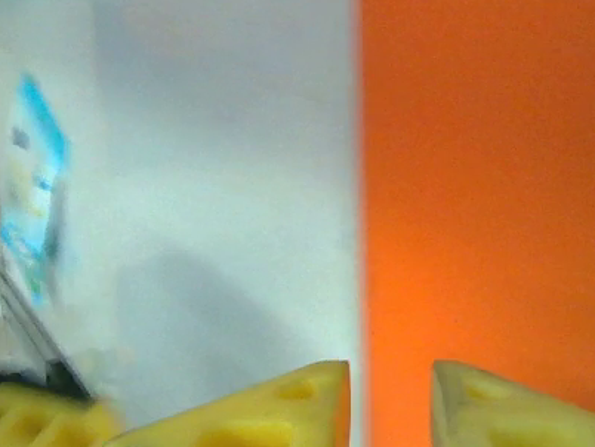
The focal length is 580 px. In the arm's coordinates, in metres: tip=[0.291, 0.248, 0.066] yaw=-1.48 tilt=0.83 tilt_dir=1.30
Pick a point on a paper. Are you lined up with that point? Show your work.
Paper: at (564, 153)
Where the gripper would land if lowered vertically: (560, 298)
Offset right in the image ≈ -0.001 m
Offset up in the image ≈ 0.032 m
Image right, in the arm's axes = (cos(yaw), sin(yaw)) = (cos(-1.48), sin(-1.48)) = (0.091, -0.996)
Image up, in the arm's axes = (-sin(yaw), cos(yaw)) = (0.996, 0.091)
Move = offset right × image right + offset up × image up = -0.001 × (0.091, -0.996) + 0.032 × (0.996, 0.091) = (0.032, 0.004) m
Target = tip + move = (0.291, 0.248) + (0.032, 0.004) = (0.323, 0.252) m
Length of the move = √(0.032² + 0.004²) = 0.032 m
Lined up (within 0.02 m)? 0.032 ≥ 0.02, so no
